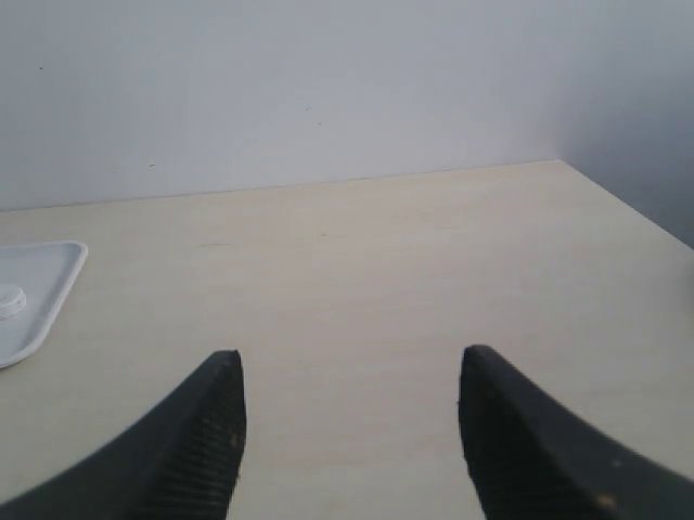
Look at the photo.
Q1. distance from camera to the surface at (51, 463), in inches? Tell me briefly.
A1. The range from the camera to the surface at (51, 463) is 13 inches.

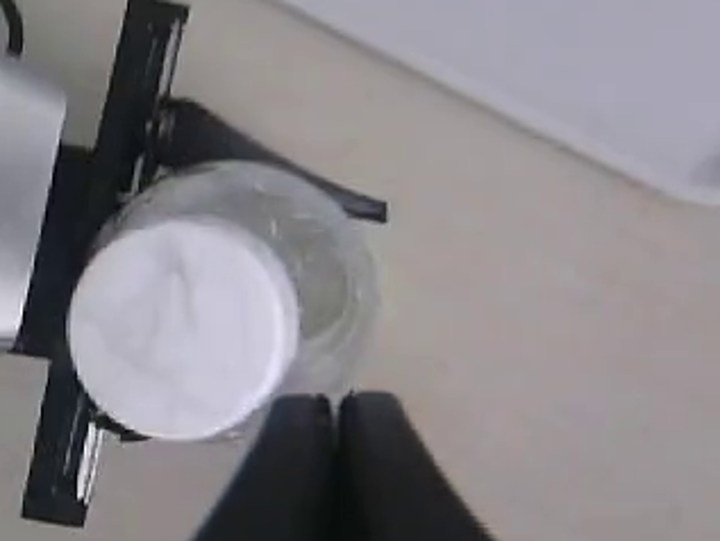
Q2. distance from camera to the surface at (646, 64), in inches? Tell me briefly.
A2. The range from the camera to the surface at (646, 64) is 16 inches.

